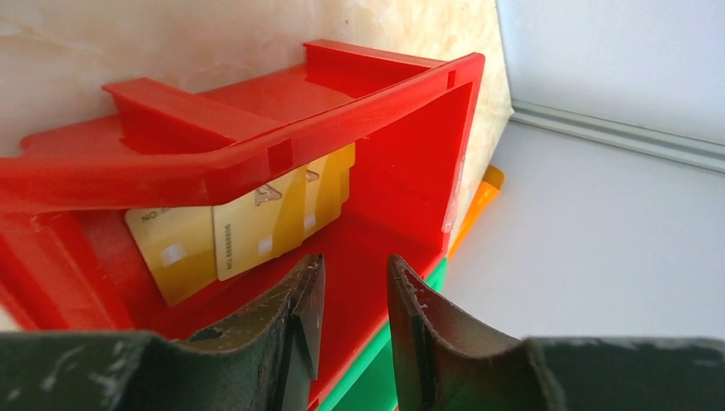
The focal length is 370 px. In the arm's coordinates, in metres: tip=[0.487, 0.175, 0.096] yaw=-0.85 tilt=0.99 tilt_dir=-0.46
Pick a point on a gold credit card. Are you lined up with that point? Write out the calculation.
Gold credit card: pixel (172, 231)
Where the gripper would land, going straight down: (255, 214)
Error right in the picture ≈ -0.038 m
Error up in the picture ≈ 0.010 m, ignoring height (the point only appears below the landing spot because of the viewpoint)
Picture right, in the arm's axes = (cos(yaw), sin(yaw)) = (cos(-0.85), sin(-0.85)) = (0.660, -0.751)
Picture up, in the arm's axes = (-sin(yaw), cos(yaw)) = (0.751, 0.660)
Move = error right · picture right + error up · picture up = -0.038 · (0.660, -0.751) + 0.010 · (0.751, 0.660) = (-0.018, 0.035) m
Target = tip + move = (0.487, 0.175) + (-0.018, 0.035) = (0.469, 0.210) m
Length of the move = √((-0.018)² + 0.035²) = 0.039 m
Lined up (within 0.02 m)? 0.039 ≥ 0.02, so no
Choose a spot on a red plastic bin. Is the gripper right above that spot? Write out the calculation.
Red plastic bin: pixel (203, 128)
Where the gripper would land, going straight down: (255, 214)
Error right in the picture ≈ -0.046 m
Error up in the picture ≈ 0.066 m
Picture right, in the arm's axes = (cos(yaw), sin(yaw)) = (cos(-0.85), sin(-0.85)) = (0.660, -0.751)
Picture up, in the arm's axes = (-sin(yaw), cos(yaw)) = (0.751, 0.660)
Move = error right · picture right + error up · picture up = -0.046 · (0.660, -0.751) + 0.066 · (0.751, 0.660) = (0.019, 0.078) m
Target = tip + move = (0.487, 0.175) + (0.019, 0.078) = (0.506, 0.253) m
Length of the move = √(0.019² + 0.078²) = 0.080 m
Lined up (within 0.02 m)? 0.080 ≥ 0.02, so no
